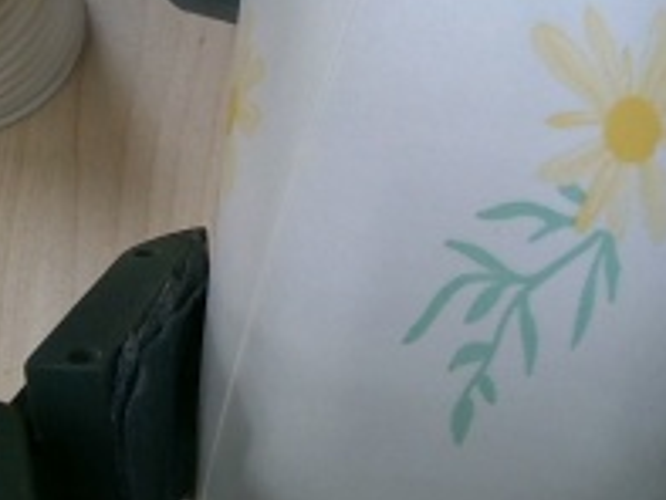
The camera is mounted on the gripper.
Operator: Any idea how far the cup at (464, 204) is from the surface at (326, 234), in cm?
Robot: 1.4 cm.
Operator: I'd like the distance from the camera to the cup at (464, 204).
(A) 6.8 cm (B) 13.4 cm
Robot: (A) 6.8 cm
Operator: For the log: distance between the surface at (248, 471) and the surface at (627, 76)?
(A) 17.2 cm (B) 9.7 cm (C) 3.1 cm (D) 5.5 cm
Robot: (D) 5.5 cm
